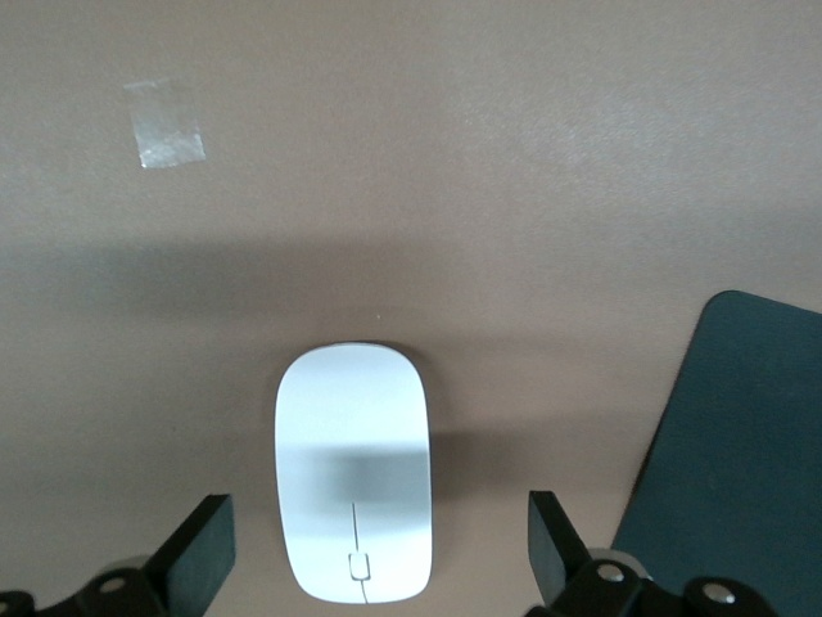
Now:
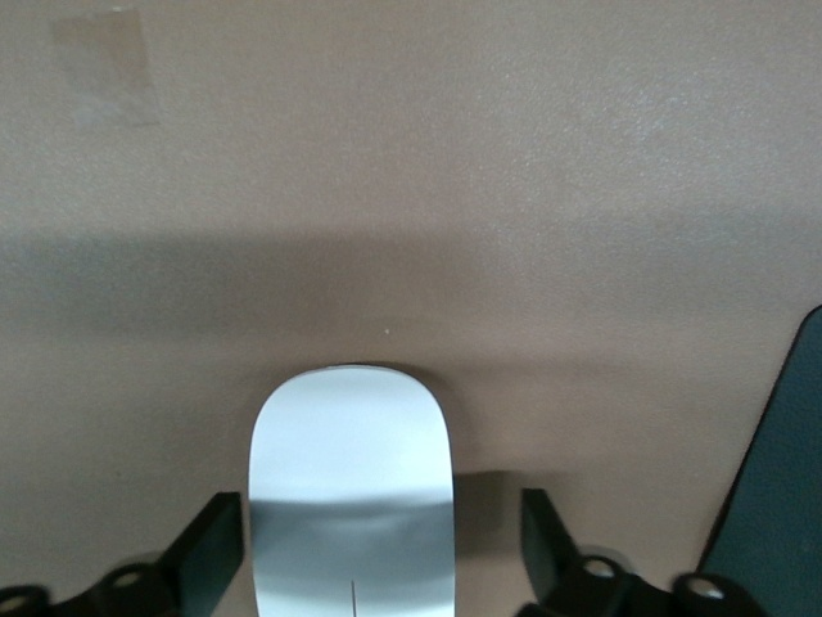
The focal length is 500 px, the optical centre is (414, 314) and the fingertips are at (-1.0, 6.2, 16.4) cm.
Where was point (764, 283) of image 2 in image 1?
[673, 277]
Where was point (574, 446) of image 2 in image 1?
[527, 407]
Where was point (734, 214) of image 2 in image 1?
[646, 223]
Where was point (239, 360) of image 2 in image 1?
[265, 340]
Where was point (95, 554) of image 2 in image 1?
[157, 491]
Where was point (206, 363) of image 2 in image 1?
[240, 342]
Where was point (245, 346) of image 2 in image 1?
[270, 329]
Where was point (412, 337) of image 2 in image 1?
[398, 321]
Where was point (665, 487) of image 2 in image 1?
[600, 440]
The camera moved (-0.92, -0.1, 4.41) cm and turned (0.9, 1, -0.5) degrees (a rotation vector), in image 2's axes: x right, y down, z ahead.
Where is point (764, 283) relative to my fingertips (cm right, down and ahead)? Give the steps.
Match in image 1: (673, 277)
Lens distortion: small
Corrected for the turn = (673, 277) rotated by (-0.9, -1, 0.5) degrees = (662, 287)
Parallax in x = 662 - 764 = -102 px
Pixels from centre = 662 - 414 = 248 px
Depth = (focal length × move right - pixels from centre × move ahead) / parallax = (500 × (-0.92) - 248 × 4.41) / (-102) = (-460 - 1093.68) / (-102) = -1553.68 / (-102) = 15.2 cm
Right of the camera ≈ 10.8 cm
Down from the camera ≈ -0.9 cm
From the fingertips = (right, down, depth) - fingertips = (10.8, -0.9, 15.2) - (-1.0, 6.2, 16.4) = (11.8, -7.1, -1.2) cm
Is that point where the fingertips would close? no
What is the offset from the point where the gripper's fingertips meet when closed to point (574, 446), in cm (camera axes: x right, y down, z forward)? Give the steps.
Match in image 1: (527, 407)
Lens distortion: small
Corrected for the turn = (527, 407) rotated by (-0.9, -1, 0.5) degrees = (517, 416)
Parallax in x = 517 - 574 = -57 px
Pixels from centre = 517 - 414 = 103 px
Depth = (focal length × move right - pixels from centre × move ahead) / parallax = (500 × (-0.92) - 103 × 4.41) / (-57) = (-460 - 454.23) / (-57) = -914.23 / (-57) = 16.0 cm
Right of the camera = (x - centre x) × depth / focal length = (574 - 414) × 16.0 / 500 = 5.1 cm
Down from the camera = (y - centre y) × depth / focal length = (446 - 314) × 16.0 / 500 = 4.2 cm
From the fingertips = (right, down, depth) - fingertips = (5.1, 4.2, 16.0) - (-1.0, 6.2, 16.4) = (6.1, -2.0, -0.4) cm
Is that point where the fingertips would close? no
